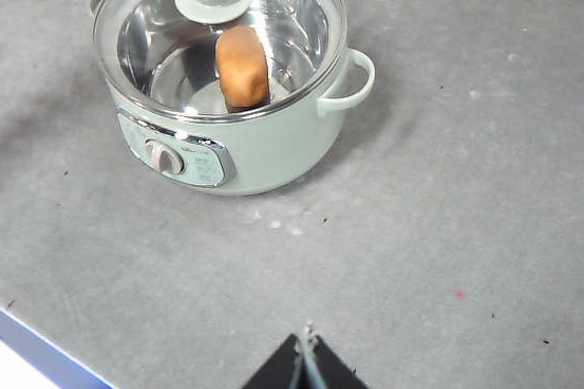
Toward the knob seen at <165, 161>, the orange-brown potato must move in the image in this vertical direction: down.
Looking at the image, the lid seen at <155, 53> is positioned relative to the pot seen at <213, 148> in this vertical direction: up.
